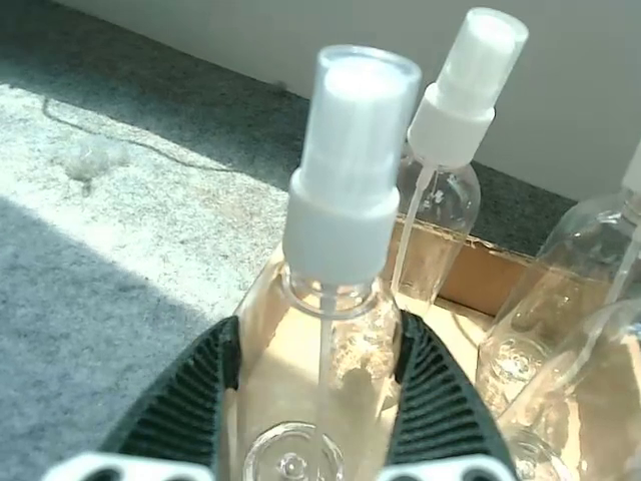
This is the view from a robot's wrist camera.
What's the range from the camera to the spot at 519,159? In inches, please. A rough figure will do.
13 in
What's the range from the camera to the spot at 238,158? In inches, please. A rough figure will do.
12 in
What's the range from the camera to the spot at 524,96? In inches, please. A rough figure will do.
12 in
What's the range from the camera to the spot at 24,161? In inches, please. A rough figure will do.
10 in
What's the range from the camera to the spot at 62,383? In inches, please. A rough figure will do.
7 in
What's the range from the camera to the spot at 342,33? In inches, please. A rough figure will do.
13 in
